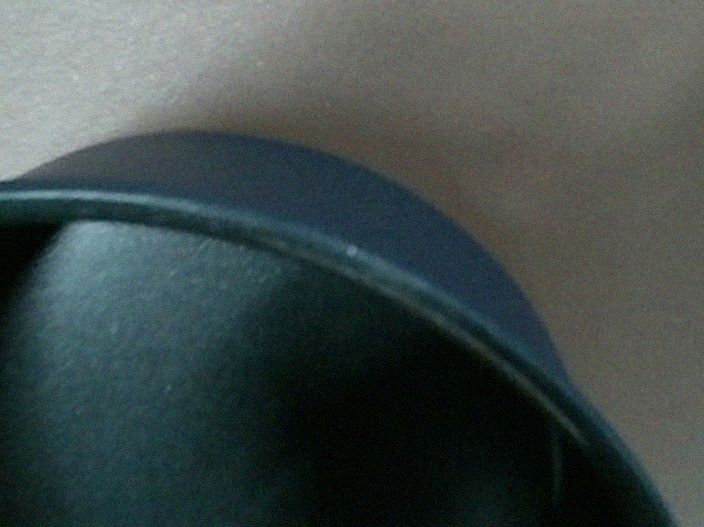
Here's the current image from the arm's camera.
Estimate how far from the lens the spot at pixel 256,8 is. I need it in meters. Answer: 0.186 meters
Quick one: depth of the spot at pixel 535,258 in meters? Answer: 0.196 meters
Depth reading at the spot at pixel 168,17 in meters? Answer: 0.188 meters
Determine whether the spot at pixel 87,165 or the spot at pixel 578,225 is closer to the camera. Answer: the spot at pixel 87,165
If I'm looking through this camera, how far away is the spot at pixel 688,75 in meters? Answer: 0.183 meters
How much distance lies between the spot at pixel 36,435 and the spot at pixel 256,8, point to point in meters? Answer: 0.110 meters
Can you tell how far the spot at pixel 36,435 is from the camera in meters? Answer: 0.213 meters
